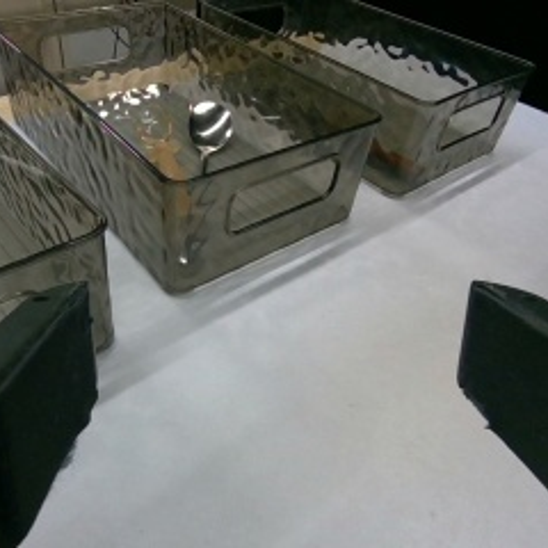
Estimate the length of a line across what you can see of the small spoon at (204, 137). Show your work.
True size ≈ 3.1 cm
Edges: (190, 137), (229, 137)
Size in pixels = 229 - 190 = 39 px
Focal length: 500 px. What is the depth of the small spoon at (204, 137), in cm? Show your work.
Depth = focal length × true size / size in pixels = 500 × 3.1 / 39 = 39.7 cm
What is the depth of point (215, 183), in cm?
24.2
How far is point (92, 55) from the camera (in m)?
0.433
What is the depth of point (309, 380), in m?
0.248
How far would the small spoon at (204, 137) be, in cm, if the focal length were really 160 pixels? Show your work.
Depth = focal length × true size / size in pixels = 160 × 3.1 / 39 = 12.7 cm
